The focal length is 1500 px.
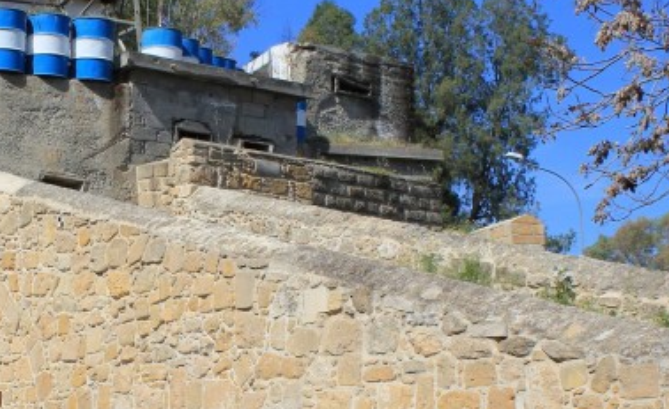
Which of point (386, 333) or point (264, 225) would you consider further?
point (264, 225)

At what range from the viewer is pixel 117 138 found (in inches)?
615

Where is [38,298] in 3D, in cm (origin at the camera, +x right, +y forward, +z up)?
(-199, 990, -63)

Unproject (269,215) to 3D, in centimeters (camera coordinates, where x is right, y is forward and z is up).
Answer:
(-55, 1279, -9)

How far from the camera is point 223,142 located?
1668cm

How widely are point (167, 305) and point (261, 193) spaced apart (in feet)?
19.9

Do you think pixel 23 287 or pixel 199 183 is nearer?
pixel 23 287

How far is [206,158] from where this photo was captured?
563 inches

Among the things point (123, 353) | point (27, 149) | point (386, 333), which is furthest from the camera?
point (27, 149)

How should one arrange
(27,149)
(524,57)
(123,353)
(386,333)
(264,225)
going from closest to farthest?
(386,333) → (123,353) → (264,225) → (27,149) → (524,57)

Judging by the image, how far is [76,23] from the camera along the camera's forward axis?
15.6m

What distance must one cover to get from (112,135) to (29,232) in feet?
18.5

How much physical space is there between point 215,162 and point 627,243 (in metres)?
36.5

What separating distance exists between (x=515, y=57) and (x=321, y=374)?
23.6 m

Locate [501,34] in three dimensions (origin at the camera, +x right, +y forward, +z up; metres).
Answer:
(3.37, 31.35, 3.45)

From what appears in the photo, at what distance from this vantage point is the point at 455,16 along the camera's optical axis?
31.5 meters

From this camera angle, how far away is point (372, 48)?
3183cm

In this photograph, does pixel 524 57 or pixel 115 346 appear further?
pixel 524 57

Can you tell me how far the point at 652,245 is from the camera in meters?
49.7

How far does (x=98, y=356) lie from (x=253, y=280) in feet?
5.65

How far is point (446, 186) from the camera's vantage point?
29.4 metres

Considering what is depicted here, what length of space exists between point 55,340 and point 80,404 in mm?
533

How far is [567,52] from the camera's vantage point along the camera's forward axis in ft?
31.5
